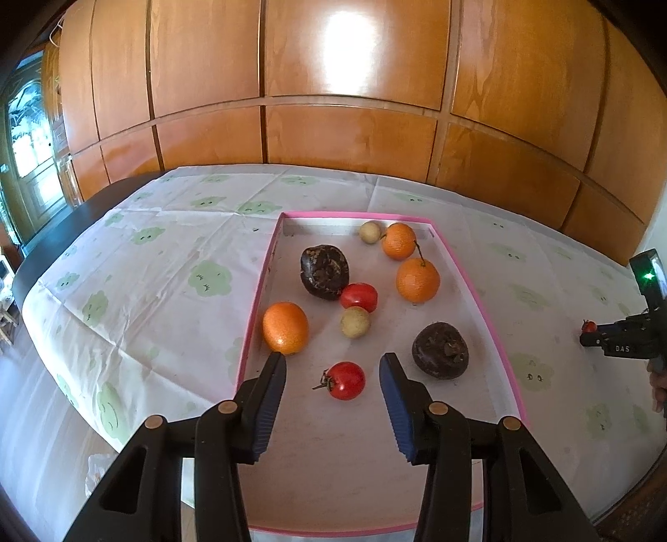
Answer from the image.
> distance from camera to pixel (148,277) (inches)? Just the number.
9.8
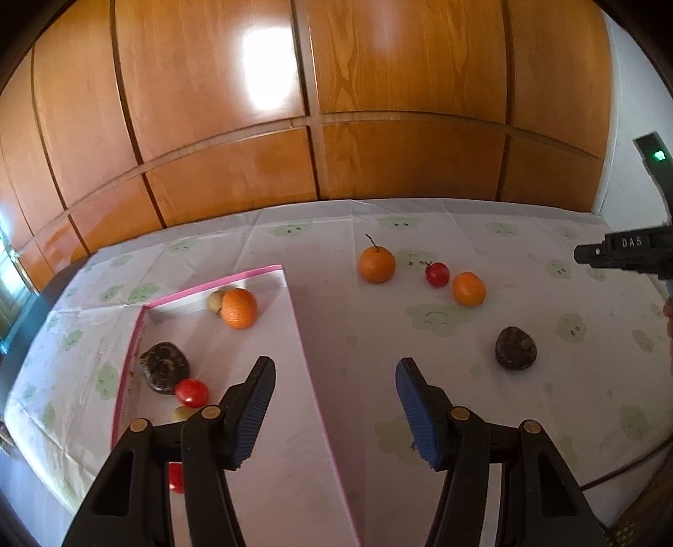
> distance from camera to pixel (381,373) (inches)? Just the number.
8.2
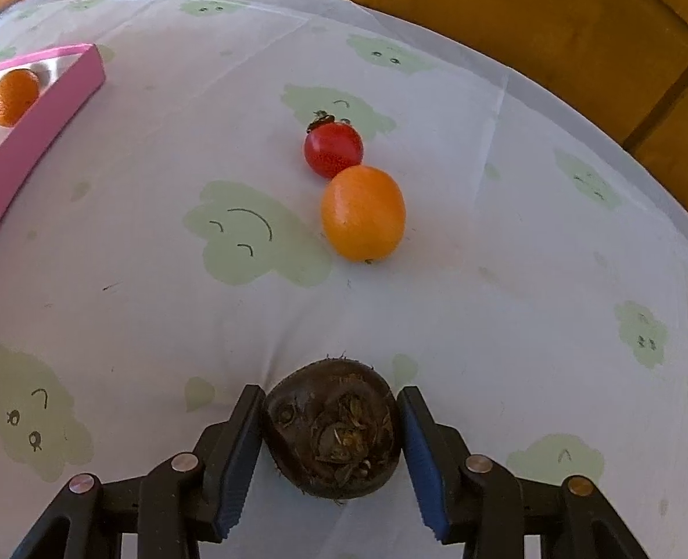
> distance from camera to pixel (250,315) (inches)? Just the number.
5.1
